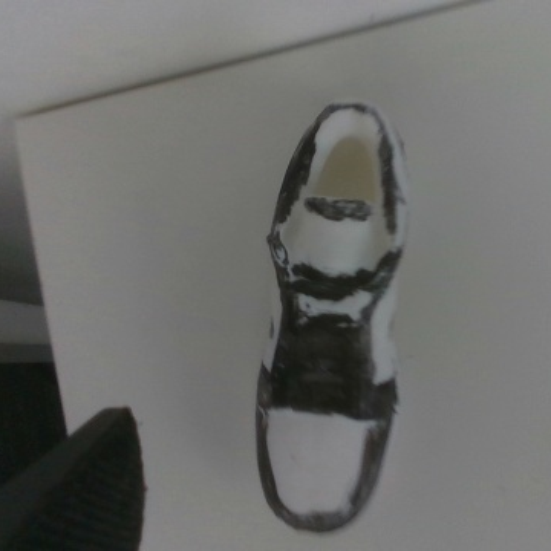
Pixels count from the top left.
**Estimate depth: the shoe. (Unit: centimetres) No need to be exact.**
25 centimetres

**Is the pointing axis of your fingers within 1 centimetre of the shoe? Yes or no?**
no

